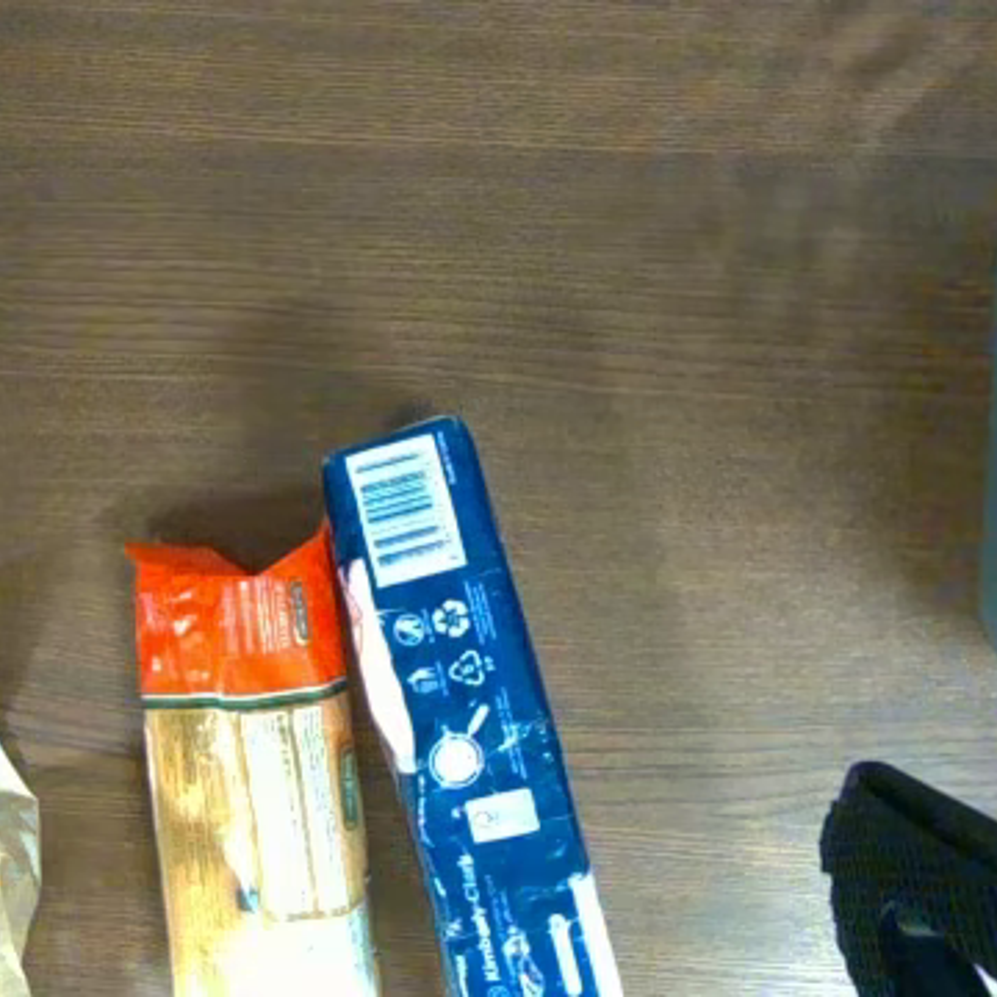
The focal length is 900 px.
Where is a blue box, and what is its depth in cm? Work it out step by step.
Pixel: (441, 646)
Edges: (385, 747), (548, 702)
Span in the image = √((548 - 385)² + (747 - 702)²) = 169 px
Physical span ≈ 5.7 cm
Distance = focal length · physical span / span in the image = 900 · 5.7 / 169 = 30.4 cm
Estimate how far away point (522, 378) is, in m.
0.378
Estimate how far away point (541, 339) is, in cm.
37.9
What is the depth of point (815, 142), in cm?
37.8
